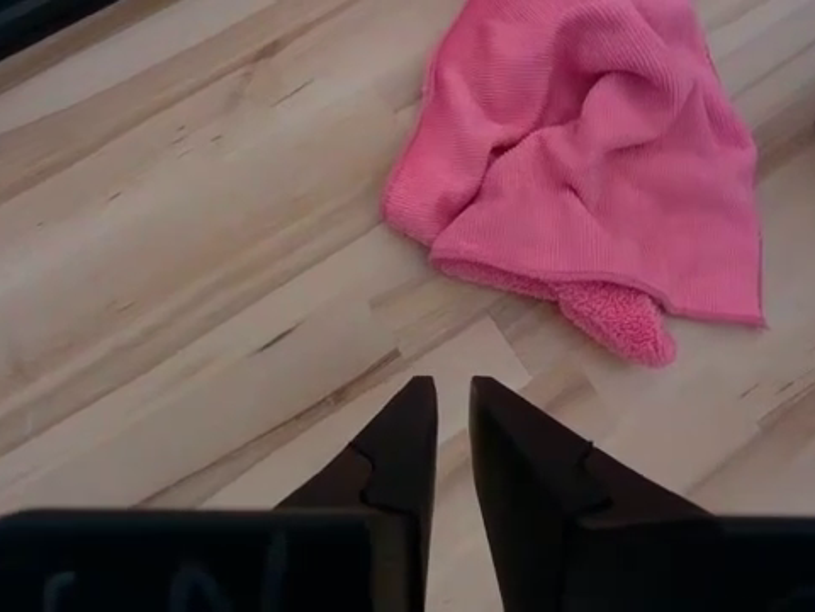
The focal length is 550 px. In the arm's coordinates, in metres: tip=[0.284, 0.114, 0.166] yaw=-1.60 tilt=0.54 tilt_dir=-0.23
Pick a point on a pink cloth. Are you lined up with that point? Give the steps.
Pink cloth: at (571, 186)
Going straight down, the gripper lands at: (385, 411)
Gap right in the picture ≈ 0.090 m
Gap up in the picture ≈ 0.110 m
Picture right, in the arm's axes = (cos(yaw), sin(yaw)) = (cos(-1.60), sin(-1.60)) = (-0.029, -1.000)
Picture up, in the arm's axes = (-sin(yaw), cos(yaw)) = (1.000, -0.029)
Move = gap right × picture right + gap up × picture up = 0.090 × (-0.029, -1.000) + 0.110 × (1.000, -0.029) = (0.107, -0.093) m
Goal = tip + move = (0.284, 0.114) + (0.107, -0.093) = (0.391, 0.021) m
Distance to move = √(0.107² + (-0.093)²) = 0.142 m
Lined up (within 0.02 m)? 0.142 ≥ 0.02, so no
